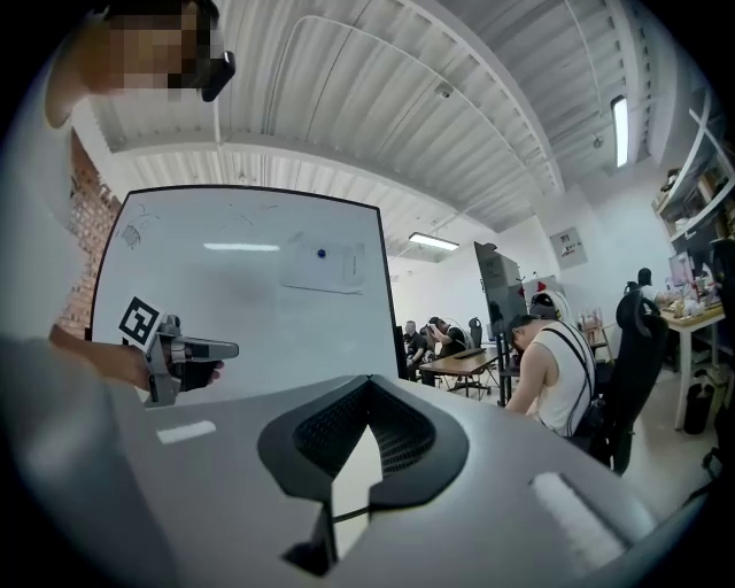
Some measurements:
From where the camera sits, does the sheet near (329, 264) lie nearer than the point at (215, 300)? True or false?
false
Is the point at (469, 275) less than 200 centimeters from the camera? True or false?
false
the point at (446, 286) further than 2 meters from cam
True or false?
true
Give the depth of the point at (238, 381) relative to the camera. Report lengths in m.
0.384
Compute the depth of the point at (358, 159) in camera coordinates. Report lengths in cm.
158.0
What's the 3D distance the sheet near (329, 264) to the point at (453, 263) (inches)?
136.4
